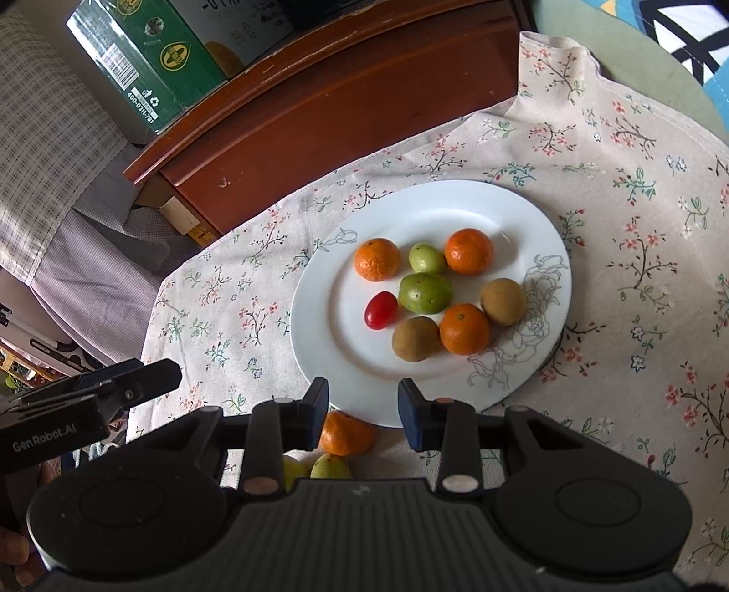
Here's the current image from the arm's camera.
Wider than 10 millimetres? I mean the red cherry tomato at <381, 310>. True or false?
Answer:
True
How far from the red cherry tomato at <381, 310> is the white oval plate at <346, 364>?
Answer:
43 millimetres
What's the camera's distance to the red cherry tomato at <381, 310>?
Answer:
221 millimetres
